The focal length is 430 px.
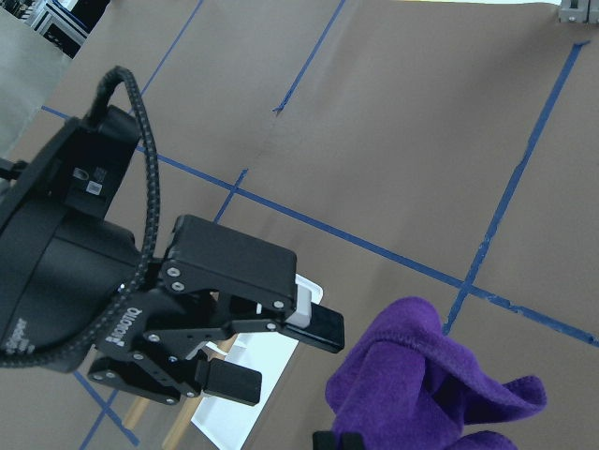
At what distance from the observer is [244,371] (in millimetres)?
285

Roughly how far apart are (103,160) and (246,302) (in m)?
0.117

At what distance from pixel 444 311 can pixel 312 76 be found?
0.458 metres

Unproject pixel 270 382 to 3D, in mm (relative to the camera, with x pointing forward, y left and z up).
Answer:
(566, 39, -208)

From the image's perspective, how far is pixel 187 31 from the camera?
994 millimetres

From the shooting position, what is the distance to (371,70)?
691mm

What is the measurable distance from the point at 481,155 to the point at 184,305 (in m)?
0.458

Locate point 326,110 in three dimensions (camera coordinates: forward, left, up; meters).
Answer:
(0.704, -0.042, 0.184)

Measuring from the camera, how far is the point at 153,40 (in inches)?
41.38

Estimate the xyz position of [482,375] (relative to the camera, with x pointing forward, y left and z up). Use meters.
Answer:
(0.201, -0.085, -0.071)

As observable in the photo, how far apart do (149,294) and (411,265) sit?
1.282ft

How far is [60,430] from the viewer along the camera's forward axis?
70.7 centimetres

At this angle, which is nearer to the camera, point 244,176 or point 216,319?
point 216,319

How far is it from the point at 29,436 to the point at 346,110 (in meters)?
0.765

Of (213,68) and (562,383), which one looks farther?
(213,68)

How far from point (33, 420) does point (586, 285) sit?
0.860m

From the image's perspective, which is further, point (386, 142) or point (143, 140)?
point (386, 142)

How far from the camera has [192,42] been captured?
0.967 m

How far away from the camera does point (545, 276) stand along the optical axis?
1.526ft

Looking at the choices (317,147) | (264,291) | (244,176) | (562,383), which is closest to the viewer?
(264,291)

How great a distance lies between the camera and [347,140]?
660mm

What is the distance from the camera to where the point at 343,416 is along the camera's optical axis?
18.2 centimetres

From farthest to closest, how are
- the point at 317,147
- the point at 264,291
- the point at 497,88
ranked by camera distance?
the point at 317,147 → the point at 497,88 → the point at 264,291
